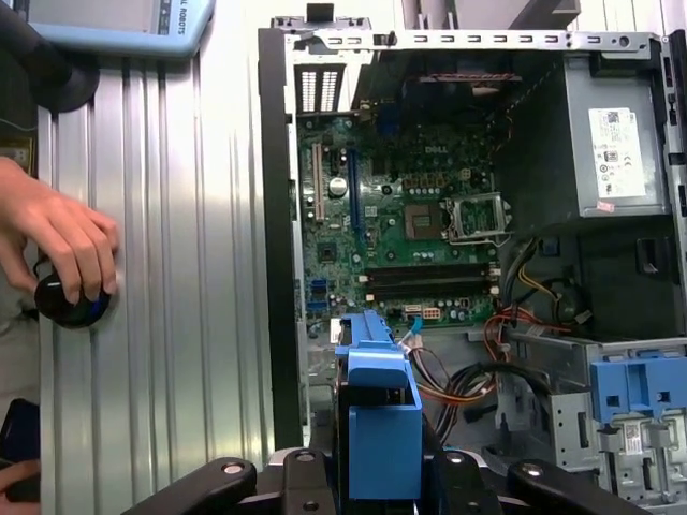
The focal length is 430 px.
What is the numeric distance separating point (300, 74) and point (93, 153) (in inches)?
10.36

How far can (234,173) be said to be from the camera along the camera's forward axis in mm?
489

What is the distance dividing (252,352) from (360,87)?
0.303 meters

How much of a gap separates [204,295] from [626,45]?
0.467 metres

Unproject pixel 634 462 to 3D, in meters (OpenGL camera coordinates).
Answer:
(0.232, -0.159, -0.335)

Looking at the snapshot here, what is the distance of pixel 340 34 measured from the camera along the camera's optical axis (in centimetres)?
33.1

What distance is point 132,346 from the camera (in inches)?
18.30

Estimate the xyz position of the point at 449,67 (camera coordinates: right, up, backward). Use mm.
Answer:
(88, 163, -351)

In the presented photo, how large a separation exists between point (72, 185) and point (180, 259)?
0.485ft

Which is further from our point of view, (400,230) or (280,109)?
(400,230)

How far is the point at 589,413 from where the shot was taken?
334mm

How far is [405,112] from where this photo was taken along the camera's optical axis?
42.5 centimetres

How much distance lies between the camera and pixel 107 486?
449 millimetres

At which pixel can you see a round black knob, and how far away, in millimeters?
[69,304], 415 millimeters

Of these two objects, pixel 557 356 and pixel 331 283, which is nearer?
pixel 557 356

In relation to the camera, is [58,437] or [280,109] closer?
[280,109]

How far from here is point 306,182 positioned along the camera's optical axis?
474mm

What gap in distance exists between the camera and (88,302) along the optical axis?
0.426 meters
